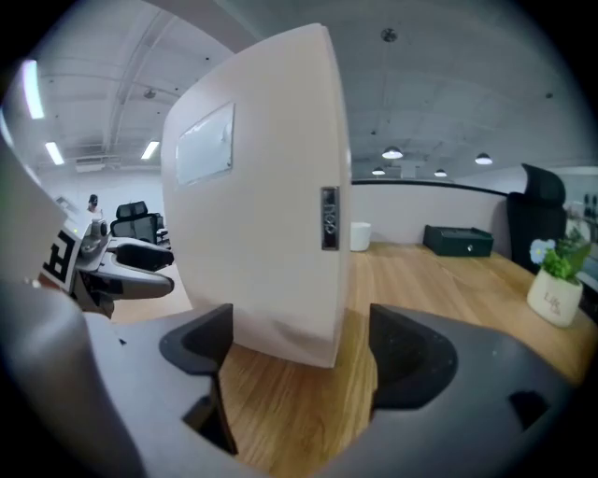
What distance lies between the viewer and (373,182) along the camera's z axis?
1.610 feet

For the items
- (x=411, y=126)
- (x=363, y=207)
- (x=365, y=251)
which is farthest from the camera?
(x=411, y=126)

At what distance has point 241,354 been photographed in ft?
0.448

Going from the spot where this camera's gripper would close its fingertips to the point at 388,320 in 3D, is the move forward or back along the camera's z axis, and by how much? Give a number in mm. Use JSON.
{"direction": "back", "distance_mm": 48}

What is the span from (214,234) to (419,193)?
0.637m

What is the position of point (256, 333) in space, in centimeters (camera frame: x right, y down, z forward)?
(-4.5, 10.5, 12.8)

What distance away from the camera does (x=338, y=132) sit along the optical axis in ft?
0.243

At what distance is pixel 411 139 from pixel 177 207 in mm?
5661

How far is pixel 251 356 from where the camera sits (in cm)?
13.5

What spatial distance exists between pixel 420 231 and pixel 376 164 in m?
5.656

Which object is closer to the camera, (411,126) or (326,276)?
(326,276)

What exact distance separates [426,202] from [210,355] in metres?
0.675

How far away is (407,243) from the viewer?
19.10 inches

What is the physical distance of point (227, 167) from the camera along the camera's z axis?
0.085 metres

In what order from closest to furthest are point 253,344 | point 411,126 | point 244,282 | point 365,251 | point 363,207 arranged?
point 244,282
point 253,344
point 365,251
point 363,207
point 411,126

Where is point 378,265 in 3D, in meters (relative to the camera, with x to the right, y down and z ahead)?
(0.215, 0.081, 0.342)

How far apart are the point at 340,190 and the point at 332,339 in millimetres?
116

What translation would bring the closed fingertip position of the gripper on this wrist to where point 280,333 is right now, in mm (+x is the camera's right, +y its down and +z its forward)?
(-10, 40, 10)

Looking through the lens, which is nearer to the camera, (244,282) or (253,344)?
(244,282)

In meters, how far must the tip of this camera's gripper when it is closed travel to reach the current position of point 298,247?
0.051

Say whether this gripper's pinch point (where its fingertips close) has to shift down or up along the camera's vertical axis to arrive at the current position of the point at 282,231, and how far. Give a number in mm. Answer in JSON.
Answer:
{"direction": "up", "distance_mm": 55}

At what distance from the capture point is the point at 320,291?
0.091 metres

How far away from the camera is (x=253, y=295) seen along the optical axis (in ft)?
0.369

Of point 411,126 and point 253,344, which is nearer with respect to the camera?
point 253,344

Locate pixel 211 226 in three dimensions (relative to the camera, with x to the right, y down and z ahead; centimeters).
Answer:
(-7.1, -0.7, 10.4)

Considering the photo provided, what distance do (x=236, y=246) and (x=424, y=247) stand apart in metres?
0.606

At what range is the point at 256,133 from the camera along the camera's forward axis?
0.072 m
